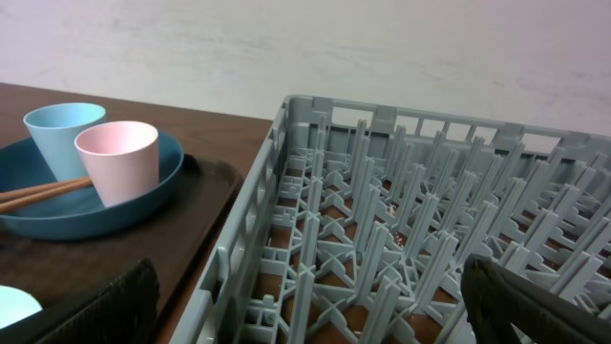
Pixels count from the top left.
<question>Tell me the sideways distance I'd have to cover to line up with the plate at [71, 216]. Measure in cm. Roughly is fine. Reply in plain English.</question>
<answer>I need to move sideways to line up with the plate at [71, 216], and the move is 20 cm to the left.</answer>
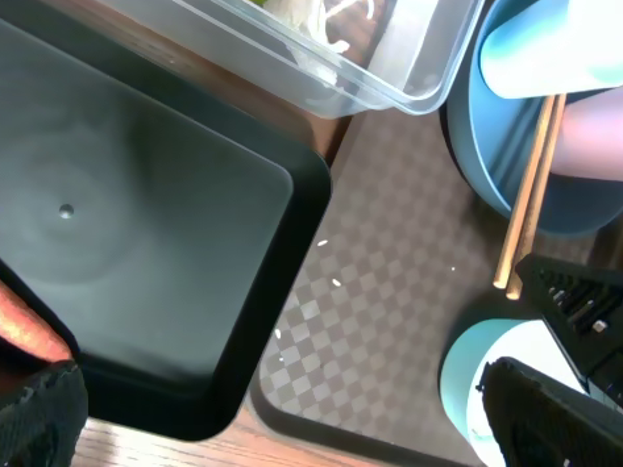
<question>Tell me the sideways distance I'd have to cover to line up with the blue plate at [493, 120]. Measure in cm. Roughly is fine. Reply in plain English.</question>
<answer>I need to move sideways to line up with the blue plate at [493, 120], and the move is 17 cm to the right.</answer>
